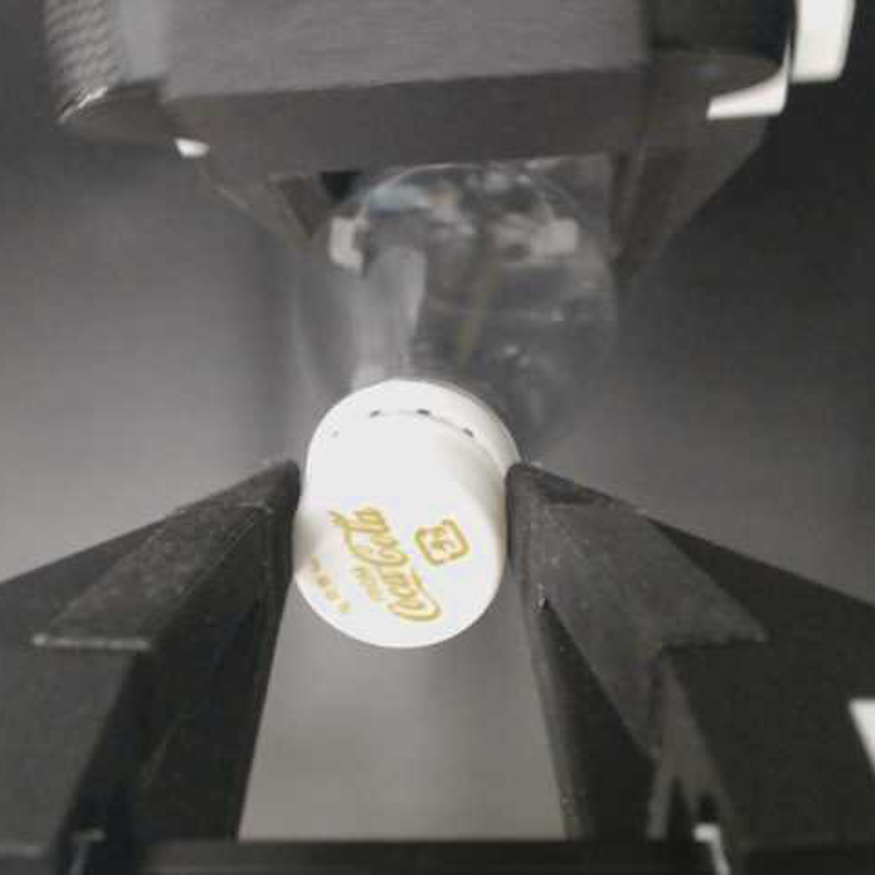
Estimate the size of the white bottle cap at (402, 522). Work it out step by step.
Physical span: about 3.7 cm
Opposite edges: (387, 645), (421, 379)
Span in the image = sqrt((421 - 387)^2 + (645 - 379)^2) = 268 px
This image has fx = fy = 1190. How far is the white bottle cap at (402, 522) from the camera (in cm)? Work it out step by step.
Distance = focal length * physical span / span in the image = 1190 * 3.7 / 268 = 16.4 cm
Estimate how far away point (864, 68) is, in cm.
30.2
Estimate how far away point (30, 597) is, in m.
0.100
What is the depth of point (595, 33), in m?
0.129
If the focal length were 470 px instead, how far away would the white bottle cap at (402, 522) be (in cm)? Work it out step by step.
Distance = focal length * physical span / span in the image = 470 * 3.7 / 268 = 6.5 cm
